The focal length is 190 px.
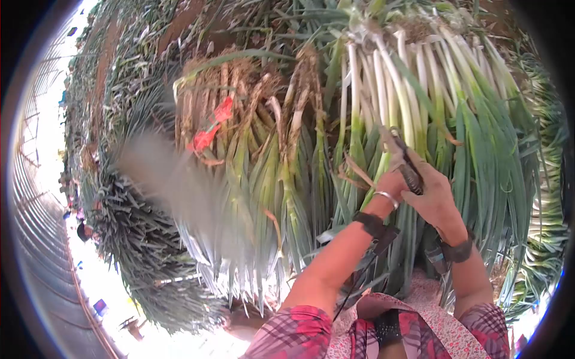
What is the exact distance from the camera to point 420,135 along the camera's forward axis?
38.2 cm

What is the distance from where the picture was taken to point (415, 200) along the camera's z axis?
0.875 feet

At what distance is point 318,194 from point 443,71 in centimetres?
60.2

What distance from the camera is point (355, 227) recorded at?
0.321 meters

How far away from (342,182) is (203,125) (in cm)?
43.5

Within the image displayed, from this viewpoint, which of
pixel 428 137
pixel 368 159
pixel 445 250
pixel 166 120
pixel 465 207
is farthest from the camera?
pixel 166 120

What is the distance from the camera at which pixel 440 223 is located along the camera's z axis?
0.227 m

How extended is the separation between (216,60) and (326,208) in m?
0.631

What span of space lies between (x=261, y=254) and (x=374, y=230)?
415 mm

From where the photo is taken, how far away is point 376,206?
0.325m

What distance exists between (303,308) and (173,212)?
61.1 cm

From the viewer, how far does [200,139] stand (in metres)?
0.477

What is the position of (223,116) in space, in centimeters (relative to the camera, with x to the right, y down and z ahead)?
(-18.3, -17.6, 42.8)

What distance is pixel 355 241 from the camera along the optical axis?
309 mm

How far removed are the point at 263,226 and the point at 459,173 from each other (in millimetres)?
600

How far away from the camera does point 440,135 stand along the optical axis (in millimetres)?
365

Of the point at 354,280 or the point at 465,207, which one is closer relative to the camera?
the point at 465,207

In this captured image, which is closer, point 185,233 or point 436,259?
point 436,259

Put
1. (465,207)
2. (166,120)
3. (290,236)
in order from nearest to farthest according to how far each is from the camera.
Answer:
(465,207), (290,236), (166,120)

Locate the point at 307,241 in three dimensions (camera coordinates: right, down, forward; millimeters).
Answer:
(45, 194, 610)

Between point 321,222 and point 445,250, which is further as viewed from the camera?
point 321,222

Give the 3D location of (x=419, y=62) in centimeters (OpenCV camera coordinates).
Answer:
(35.1, -34.1, 33.9)

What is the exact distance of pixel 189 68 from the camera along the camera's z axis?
463 millimetres
